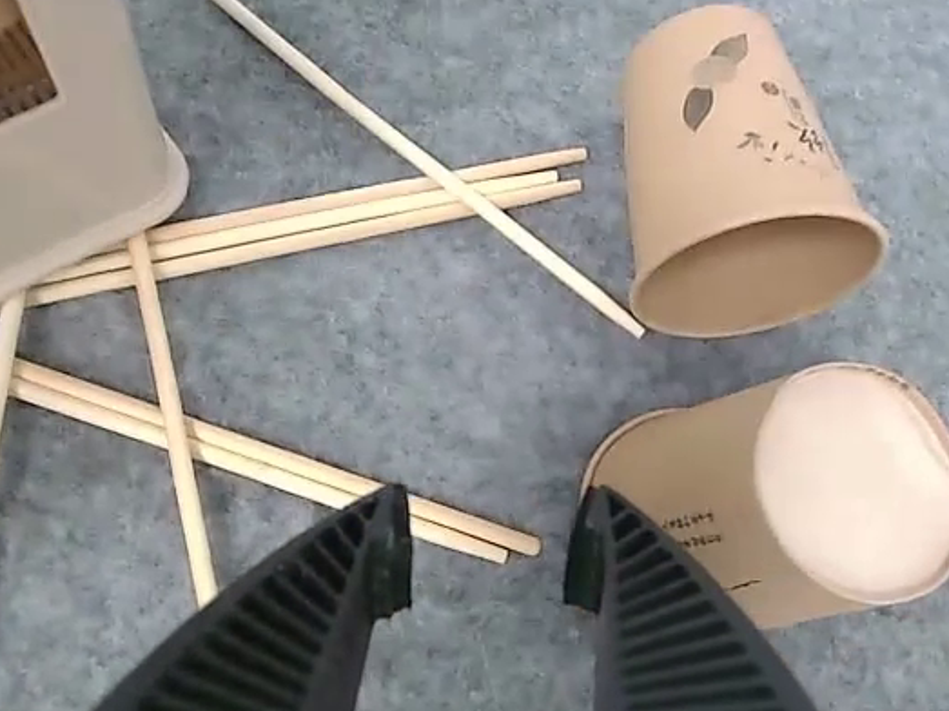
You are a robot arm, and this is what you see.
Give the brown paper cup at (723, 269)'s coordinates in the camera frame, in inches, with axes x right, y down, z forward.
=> [3.3, -1.5, 11.0]
